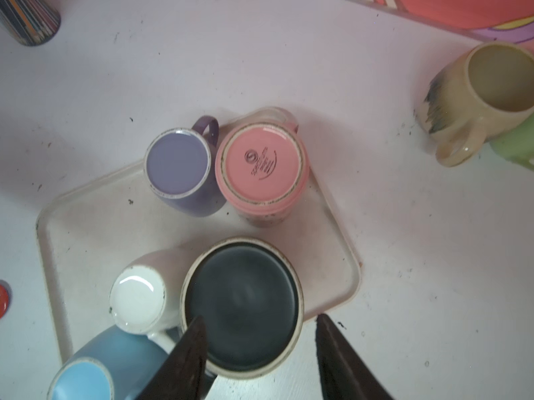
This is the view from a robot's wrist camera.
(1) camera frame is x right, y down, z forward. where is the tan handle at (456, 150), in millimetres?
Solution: [226, -52, 253]
